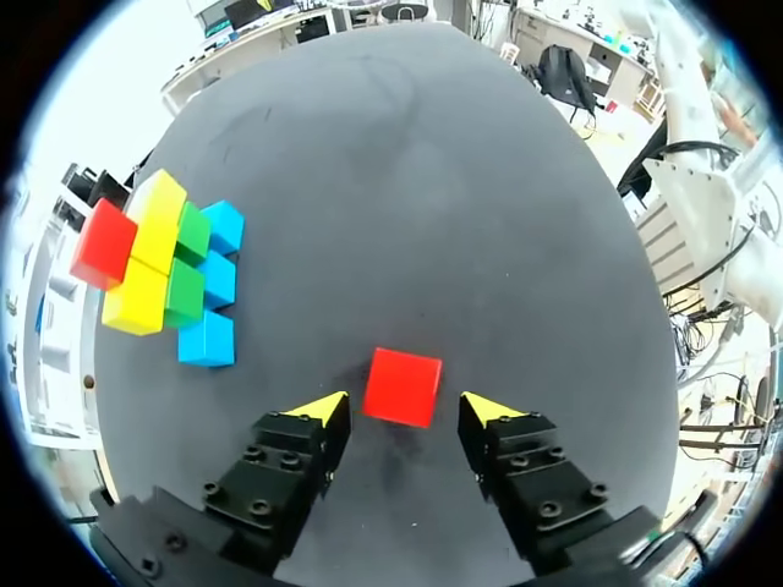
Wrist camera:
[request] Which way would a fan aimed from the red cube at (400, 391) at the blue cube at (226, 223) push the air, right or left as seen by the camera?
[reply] Left.
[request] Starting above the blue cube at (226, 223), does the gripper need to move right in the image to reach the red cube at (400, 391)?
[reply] Yes.
